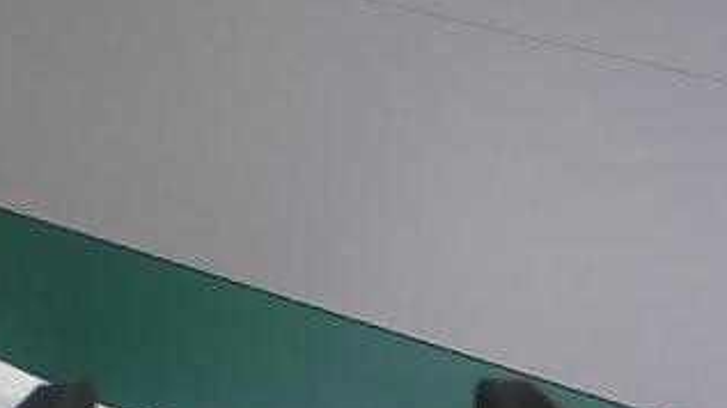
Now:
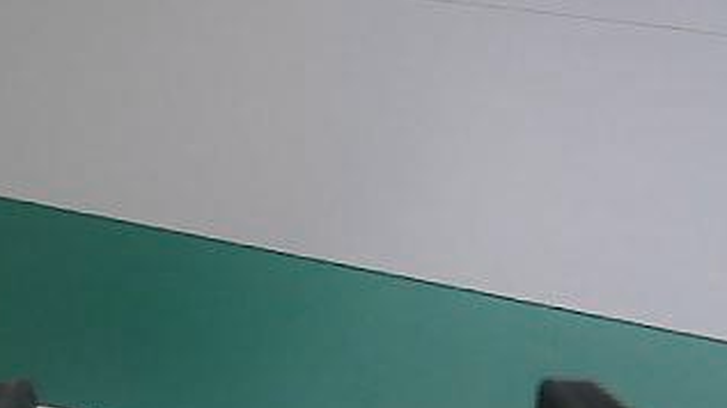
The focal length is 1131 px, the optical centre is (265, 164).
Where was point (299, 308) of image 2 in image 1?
[268, 349]
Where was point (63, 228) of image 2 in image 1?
[31, 238]
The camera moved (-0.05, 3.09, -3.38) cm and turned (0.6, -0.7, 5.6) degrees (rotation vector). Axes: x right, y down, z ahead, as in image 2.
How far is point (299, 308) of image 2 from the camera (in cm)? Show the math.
In image 1: (268, 349)
Lens distortion: small
Without the rotation = (268, 349) rotated by (-0.6, 0.7, -5.6) degrees = (300, 359)
Shift in y = 359 - 308 = 51 px
Pixels from centre = 359 - 164 = 195 px
Depth = (focal length × move down - pixels from centre × move ahead) / shift = (1131 × 3.09 - 195 × (-3.38)) / 51 = (3494.79 - (-659.1)) / 51 = 4153.89 / 51 = 81.4 cm
